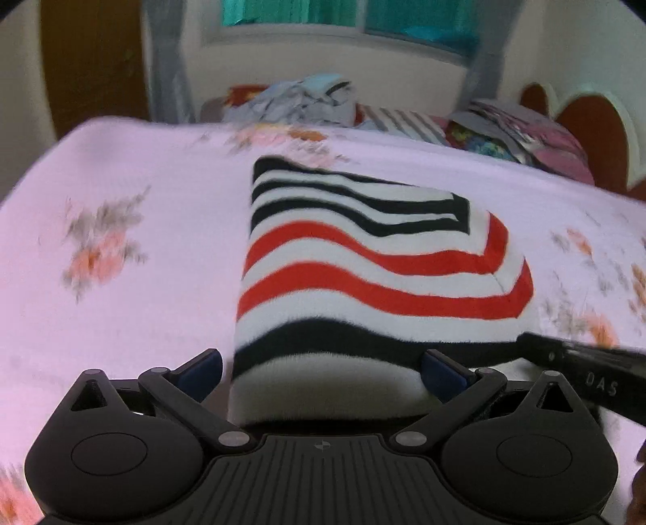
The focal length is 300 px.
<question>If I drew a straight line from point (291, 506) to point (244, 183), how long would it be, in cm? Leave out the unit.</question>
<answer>30.3</answer>
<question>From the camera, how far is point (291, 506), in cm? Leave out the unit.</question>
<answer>4.2</answer>
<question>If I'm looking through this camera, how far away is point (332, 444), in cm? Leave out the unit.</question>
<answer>6.1</answer>
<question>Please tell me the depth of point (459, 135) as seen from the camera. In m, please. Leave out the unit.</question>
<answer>1.236</answer>
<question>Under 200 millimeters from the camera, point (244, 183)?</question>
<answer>Nope</answer>
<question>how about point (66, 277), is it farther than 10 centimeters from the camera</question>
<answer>Yep</answer>
